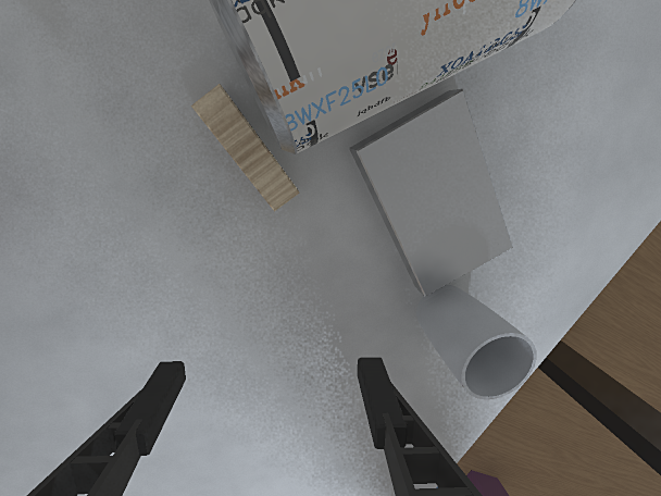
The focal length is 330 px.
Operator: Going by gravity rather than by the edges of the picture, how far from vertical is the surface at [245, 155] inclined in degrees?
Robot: 90
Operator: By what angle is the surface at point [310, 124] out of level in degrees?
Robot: 46
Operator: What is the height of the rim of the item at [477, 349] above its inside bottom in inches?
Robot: 2.0
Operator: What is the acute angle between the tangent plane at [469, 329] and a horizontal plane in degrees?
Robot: 89
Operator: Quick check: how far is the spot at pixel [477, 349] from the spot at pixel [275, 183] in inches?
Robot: 5.1
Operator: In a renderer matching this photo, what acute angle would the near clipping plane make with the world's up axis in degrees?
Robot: 65
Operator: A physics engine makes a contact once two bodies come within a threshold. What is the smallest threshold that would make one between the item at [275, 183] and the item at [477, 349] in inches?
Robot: 4.3
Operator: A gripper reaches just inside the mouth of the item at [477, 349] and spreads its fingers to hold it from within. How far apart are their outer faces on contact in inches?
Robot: 1.5
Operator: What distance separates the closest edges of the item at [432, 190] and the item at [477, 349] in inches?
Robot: 0.3
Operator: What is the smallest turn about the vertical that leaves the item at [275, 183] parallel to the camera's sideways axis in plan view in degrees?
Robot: 56
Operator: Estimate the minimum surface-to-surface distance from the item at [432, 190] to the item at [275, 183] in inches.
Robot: 1.4
